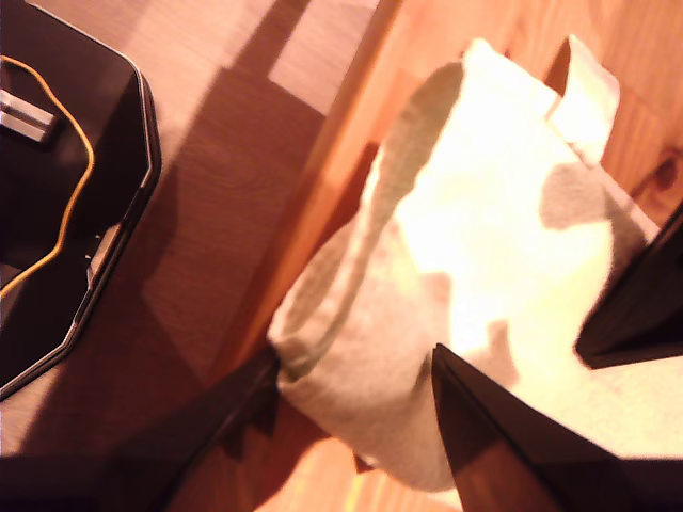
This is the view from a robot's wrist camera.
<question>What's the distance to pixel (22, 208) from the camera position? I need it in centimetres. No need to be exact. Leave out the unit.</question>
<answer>66</answer>
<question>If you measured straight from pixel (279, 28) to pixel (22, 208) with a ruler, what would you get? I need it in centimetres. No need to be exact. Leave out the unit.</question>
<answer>53</answer>
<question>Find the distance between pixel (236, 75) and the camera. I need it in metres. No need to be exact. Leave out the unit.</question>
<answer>0.87</answer>
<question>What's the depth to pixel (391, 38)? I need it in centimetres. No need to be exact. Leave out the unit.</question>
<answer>15</answer>
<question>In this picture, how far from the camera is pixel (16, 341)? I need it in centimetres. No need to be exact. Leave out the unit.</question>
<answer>65</answer>
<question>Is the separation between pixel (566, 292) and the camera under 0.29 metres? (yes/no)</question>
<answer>Yes</answer>
